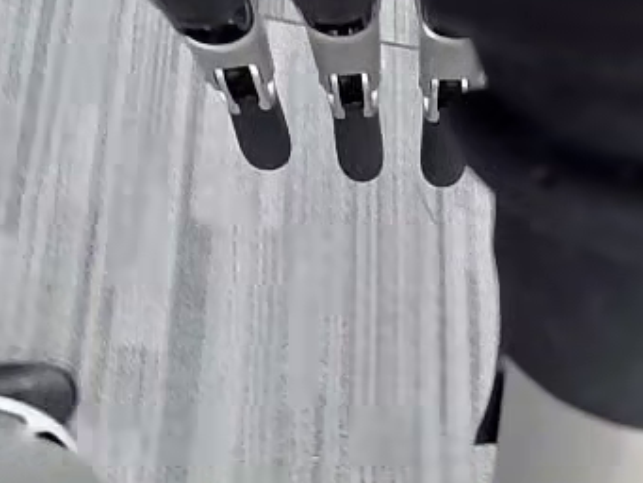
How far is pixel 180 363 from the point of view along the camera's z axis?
0.555 m

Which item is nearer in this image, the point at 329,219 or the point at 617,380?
the point at 617,380

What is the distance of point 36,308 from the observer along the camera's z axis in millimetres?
553

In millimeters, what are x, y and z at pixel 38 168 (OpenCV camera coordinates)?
(-254, -65, 589)

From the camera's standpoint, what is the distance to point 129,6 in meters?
0.652

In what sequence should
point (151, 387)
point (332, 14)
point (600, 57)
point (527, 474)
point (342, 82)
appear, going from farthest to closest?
point (151, 387) → point (342, 82) → point (332, 14) → point (527, 474) → point (600, 57)

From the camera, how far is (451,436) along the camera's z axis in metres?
0.568

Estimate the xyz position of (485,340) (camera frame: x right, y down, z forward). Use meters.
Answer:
(0.181, 0.109, 0.604)

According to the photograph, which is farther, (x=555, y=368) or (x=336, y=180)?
(x=336, y=180)

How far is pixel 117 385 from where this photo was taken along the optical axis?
0.544m

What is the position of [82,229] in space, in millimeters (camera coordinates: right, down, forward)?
(-214, -10, 577)

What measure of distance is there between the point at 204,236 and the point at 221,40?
18.84 inches

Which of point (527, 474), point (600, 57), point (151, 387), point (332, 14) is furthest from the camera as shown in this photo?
point (151, 387)

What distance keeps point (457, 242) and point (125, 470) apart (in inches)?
15.42

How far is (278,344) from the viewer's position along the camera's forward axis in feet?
1.868

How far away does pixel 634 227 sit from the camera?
0.132ft

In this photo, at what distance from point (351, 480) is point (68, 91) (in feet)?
1.521

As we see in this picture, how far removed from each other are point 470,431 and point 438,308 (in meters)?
0.134

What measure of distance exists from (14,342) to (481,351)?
0.437 m

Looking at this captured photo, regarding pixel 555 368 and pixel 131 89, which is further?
pixel 131 89

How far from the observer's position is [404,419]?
1.856ft

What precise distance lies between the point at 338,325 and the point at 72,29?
1.294 ft

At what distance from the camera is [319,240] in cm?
60.5
